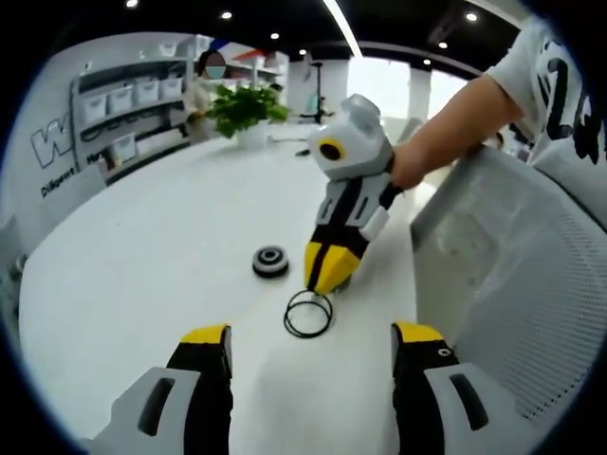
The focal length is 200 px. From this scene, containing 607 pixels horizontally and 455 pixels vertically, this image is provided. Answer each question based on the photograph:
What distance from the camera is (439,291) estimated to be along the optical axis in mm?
229

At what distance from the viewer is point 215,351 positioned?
0.072m

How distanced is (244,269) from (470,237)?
0.310m

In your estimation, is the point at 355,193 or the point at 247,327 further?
the point at 355,193

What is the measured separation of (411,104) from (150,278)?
17.788ft

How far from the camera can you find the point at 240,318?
7.09 inches

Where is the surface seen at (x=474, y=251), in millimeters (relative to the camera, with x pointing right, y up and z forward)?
(225, -26, 203)

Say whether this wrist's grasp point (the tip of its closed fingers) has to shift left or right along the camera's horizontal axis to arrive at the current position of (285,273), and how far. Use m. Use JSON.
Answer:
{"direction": "left", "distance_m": 0.031}

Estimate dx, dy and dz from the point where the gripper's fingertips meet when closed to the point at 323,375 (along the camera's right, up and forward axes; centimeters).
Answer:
(0.9, -6.0, 2.1)

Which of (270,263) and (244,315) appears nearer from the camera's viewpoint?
(244,315)

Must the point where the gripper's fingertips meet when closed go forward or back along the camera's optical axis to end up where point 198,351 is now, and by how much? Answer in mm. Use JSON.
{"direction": "back", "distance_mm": 48}

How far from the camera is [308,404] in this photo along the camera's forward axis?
0.115 meters

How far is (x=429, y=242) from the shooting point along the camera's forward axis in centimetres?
29.3

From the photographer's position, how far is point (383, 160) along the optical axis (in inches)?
7.02

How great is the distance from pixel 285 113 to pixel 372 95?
14.794 ft

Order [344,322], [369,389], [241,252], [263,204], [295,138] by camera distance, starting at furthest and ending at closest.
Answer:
[295,138] > [263,204] > [241,252] > [344,322] > [369,389]

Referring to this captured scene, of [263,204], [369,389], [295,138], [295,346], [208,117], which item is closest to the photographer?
[369,389]

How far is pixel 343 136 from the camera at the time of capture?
169mm

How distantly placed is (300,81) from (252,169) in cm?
465.5

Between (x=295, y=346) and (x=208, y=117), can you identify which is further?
(x=208, y=117)

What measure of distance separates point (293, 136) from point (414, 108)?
448.2 cm

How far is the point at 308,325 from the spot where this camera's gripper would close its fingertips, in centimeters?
6.9

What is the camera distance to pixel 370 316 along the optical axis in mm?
185

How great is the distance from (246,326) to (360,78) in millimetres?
5390

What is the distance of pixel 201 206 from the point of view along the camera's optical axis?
372 millimetres

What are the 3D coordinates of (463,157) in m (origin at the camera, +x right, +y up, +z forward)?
(0.245, 0.118, 0.233)

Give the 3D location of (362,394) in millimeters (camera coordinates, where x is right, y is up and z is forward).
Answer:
(44, -132, 120)
